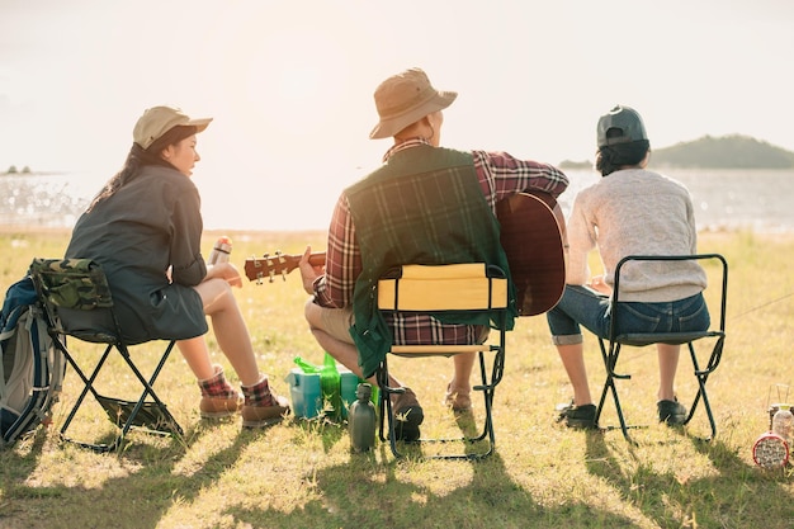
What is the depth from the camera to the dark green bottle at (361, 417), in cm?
427.7
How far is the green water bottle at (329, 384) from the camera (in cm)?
484.0
